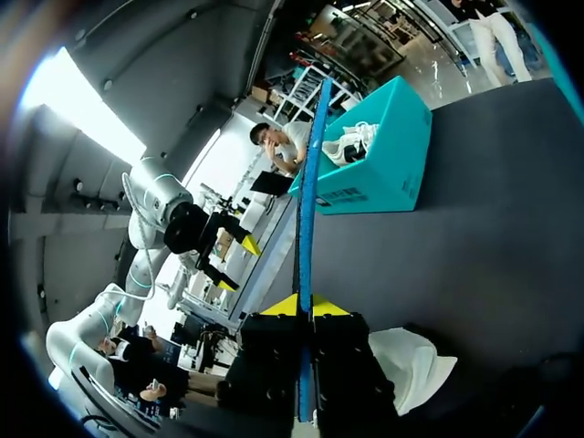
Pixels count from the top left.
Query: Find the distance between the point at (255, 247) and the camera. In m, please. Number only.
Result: 0.32
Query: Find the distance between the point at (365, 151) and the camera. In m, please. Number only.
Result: 0.47
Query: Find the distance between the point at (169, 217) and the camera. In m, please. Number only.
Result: 0.31
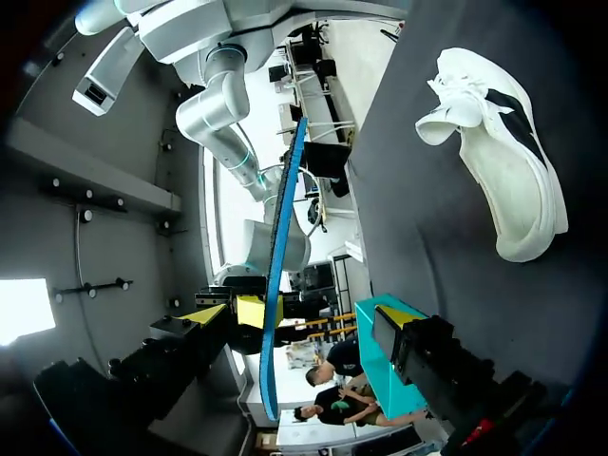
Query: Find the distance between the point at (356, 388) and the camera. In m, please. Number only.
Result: 1.68
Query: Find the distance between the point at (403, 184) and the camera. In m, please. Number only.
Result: 0.49
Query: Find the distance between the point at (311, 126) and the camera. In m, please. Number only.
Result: 3.02
